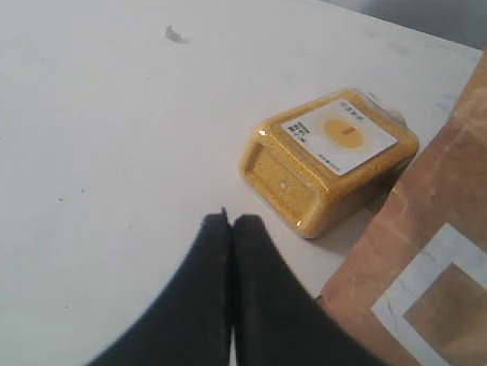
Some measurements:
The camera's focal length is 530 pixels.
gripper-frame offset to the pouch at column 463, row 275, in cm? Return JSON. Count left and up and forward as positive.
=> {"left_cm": -11.2, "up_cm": -9.1, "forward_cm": 11.0}
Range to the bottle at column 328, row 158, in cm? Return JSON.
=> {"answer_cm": 37.3}
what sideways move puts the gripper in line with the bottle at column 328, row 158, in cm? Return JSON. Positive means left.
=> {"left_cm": -7.1}
